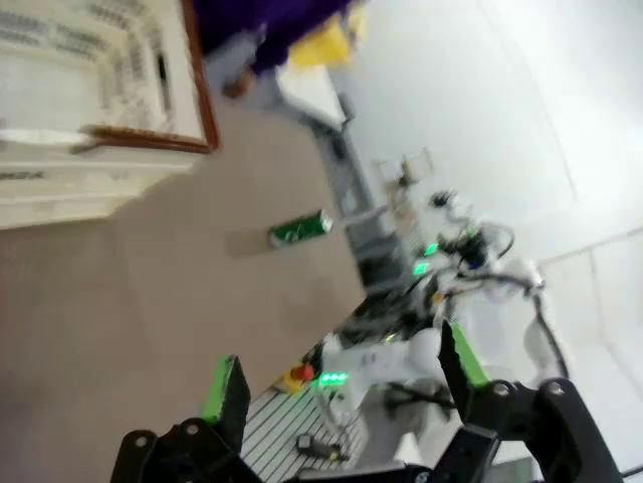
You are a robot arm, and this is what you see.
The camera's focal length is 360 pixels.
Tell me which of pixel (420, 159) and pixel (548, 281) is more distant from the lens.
In this photo, of pixel (420, 159) and pixel (548, 281), the more distant one is pixel (548, 281).
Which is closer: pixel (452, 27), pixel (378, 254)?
In the depth comparison of pixel (452, 27) and pixel (378, 254), the closer one is pixel (378, 254).
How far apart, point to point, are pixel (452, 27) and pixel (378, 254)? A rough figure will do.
Going straight from pixel (452, 27) to pixel (378, 254) covers 2.9 m.
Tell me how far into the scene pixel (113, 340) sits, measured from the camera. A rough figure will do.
The camera depth at pixel (113, 340) is 0.4 m.
